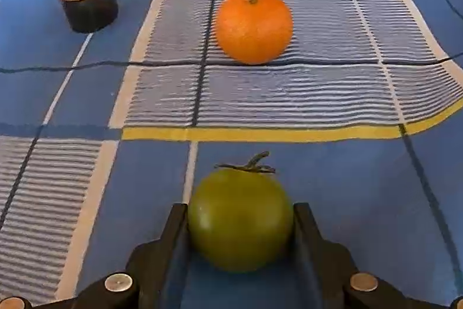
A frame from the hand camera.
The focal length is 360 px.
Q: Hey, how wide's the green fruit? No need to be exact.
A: 3 cm.
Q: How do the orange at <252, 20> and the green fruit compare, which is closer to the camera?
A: The green fruit.
